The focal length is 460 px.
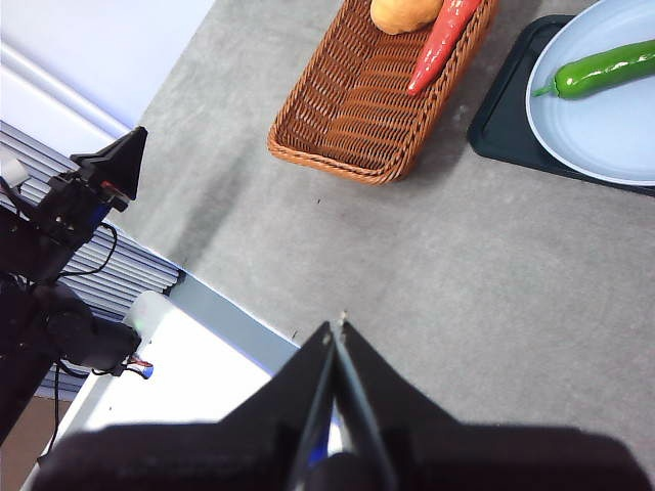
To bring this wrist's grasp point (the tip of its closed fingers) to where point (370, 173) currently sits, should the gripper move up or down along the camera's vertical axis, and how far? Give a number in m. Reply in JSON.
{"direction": "up", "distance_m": 0.096}

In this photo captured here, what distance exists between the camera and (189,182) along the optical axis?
2.241 feet

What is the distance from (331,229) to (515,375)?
0.241 metres

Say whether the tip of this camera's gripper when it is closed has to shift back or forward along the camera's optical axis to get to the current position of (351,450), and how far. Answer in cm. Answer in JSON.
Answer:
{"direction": "back", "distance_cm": 2.2}

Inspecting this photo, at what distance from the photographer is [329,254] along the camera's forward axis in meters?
0.501

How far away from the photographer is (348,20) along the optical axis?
54.8cm

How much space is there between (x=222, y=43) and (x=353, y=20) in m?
0.325

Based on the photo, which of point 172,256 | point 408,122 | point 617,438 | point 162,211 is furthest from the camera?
point 162,211

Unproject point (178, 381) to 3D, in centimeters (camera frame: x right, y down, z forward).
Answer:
(-18.5, 16.1, 54.4)

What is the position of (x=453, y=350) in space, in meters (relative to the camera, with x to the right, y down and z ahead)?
(0.100, 0.090, 0.392)

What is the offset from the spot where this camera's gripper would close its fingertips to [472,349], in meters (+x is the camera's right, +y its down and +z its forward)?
(0.112, 0.058, 0.261)

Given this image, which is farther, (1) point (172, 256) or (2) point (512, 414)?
(1) point (172, 256)

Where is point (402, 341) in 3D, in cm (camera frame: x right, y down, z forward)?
(6.1, 8.8, 41.9)

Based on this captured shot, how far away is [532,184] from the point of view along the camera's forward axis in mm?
412

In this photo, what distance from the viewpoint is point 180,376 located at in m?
0.545

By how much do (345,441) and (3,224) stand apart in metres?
0.452

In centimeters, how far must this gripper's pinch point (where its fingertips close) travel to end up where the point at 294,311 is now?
37.9

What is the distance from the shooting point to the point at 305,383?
9.2 centimetres

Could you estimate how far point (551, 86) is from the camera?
0.413 meters

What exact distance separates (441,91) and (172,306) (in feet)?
1.376

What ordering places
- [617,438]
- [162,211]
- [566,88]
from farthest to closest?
1. [162,211]
2. [566,88]
3. [617,438]

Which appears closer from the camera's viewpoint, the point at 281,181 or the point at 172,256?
the point at 281,181

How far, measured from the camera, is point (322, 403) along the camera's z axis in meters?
0.099

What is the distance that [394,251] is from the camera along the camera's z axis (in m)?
0.459

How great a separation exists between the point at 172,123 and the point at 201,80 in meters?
0.087

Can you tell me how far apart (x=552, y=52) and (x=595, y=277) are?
0.690ft
